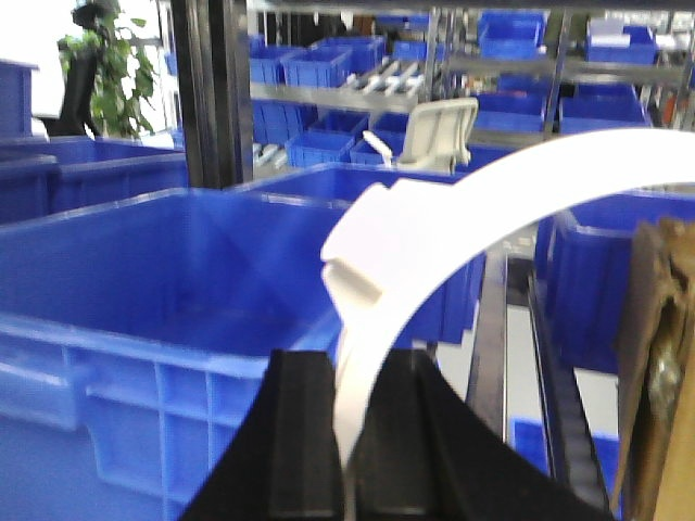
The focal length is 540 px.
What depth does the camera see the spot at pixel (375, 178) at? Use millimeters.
The depth is 1086 millimetres.
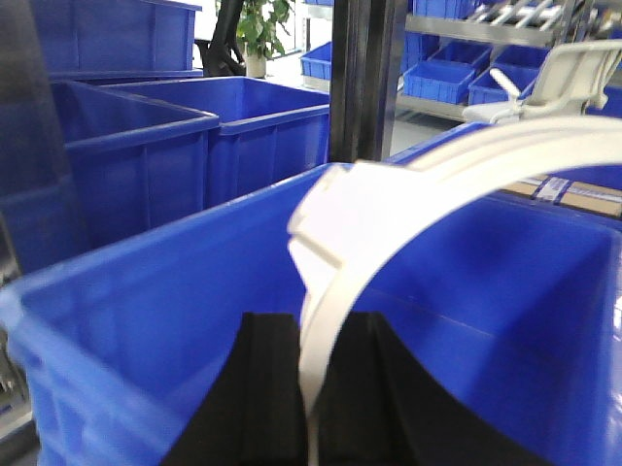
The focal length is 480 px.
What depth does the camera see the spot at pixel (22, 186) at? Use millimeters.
The depth is 344 millimetres.
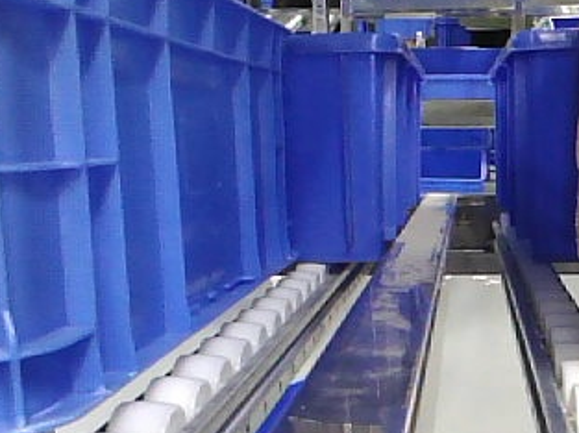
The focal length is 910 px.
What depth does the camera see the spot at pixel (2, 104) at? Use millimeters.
The depth is 282 millimetres.
